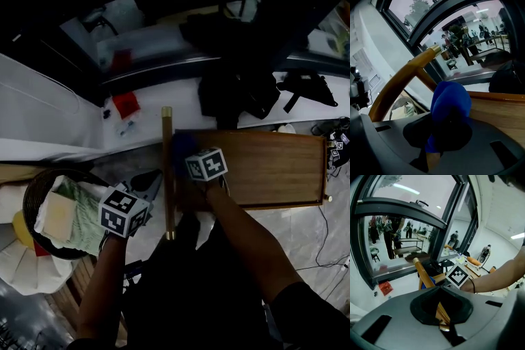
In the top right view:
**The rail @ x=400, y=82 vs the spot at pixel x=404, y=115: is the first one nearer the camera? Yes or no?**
Yes.

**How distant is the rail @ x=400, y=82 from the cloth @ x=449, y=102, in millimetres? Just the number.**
83

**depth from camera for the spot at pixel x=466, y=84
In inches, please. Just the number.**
19.4

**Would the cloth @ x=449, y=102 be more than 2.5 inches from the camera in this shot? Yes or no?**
Yes.

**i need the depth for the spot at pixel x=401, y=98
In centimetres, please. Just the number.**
64.0

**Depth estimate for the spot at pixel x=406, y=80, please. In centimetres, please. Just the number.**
7.5

